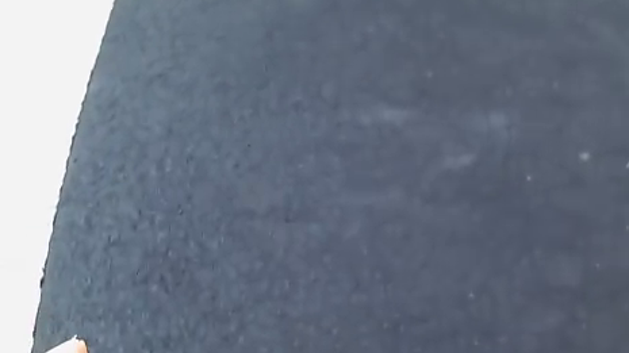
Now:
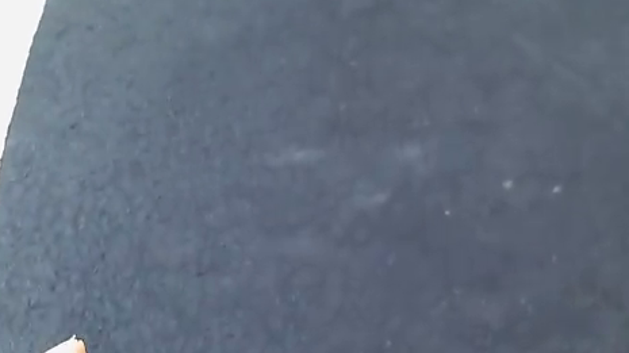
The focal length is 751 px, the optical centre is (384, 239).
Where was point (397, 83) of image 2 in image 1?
[481, 56]
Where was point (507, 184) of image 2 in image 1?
[584, 156]
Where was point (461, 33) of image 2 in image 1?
[541, 16]
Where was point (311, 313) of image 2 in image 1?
[398, 262]
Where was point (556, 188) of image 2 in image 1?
out of view
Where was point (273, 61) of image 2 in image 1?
[363, 28]
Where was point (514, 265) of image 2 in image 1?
[590, 230]
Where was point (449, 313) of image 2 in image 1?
[530, 270]
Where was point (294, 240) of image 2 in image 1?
[382, 193]
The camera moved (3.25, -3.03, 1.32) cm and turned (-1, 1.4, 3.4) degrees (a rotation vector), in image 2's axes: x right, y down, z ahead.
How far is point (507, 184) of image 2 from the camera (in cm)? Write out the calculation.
Same point in image 1: (584, 156)
Lens distortion: too large to triangulate
Depth ≈ 38.3 cm
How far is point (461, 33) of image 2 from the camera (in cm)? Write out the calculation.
Same point in image 1: (541, 16)
Lens distortion: too large to triangulate
Depth ≈ 42.4 cm
